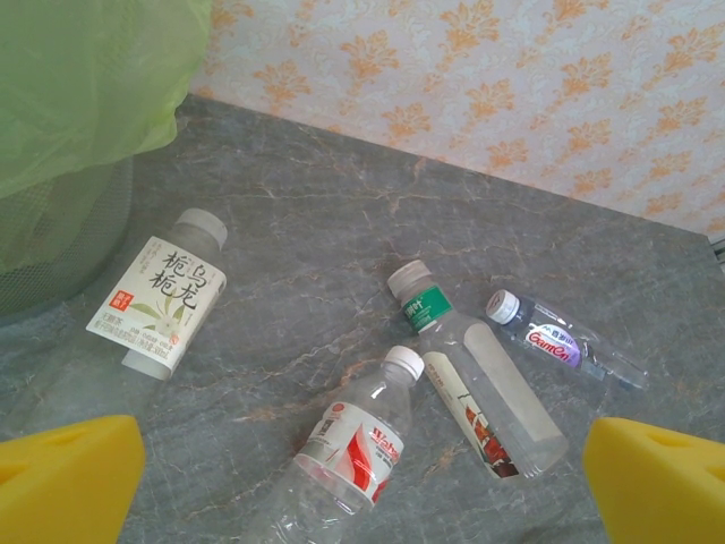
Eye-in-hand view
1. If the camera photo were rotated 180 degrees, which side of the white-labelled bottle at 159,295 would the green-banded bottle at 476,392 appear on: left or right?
left
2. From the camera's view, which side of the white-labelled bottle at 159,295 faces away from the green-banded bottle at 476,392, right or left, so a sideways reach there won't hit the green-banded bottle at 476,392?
left
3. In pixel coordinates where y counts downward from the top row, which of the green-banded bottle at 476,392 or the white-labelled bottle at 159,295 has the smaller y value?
the white-labelled bottle
